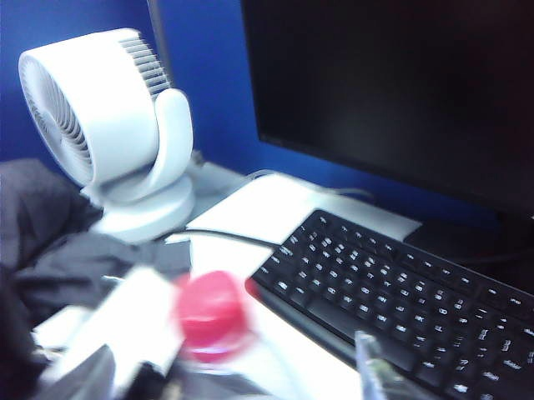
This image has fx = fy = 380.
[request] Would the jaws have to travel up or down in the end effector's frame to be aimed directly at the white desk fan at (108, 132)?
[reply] Down
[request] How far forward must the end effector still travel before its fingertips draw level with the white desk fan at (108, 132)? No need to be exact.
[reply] Approximately 383 millimeters
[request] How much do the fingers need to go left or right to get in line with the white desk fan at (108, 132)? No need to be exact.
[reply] Left: 203 millimeters
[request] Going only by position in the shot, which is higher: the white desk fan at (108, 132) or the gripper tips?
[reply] The white desk fan at (108, 132)
